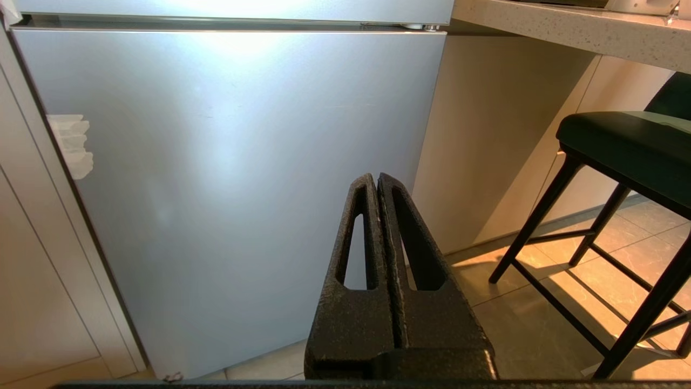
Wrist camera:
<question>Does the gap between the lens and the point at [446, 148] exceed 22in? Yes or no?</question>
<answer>yes</answer>
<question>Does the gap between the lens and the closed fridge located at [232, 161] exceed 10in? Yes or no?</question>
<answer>yes</answer>
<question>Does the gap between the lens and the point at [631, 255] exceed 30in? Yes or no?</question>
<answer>yes</answer>
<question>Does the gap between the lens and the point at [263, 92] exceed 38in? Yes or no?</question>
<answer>no</answer>
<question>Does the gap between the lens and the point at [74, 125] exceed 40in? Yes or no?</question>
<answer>no</answer>
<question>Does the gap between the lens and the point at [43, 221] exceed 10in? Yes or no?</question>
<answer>yes</answer>
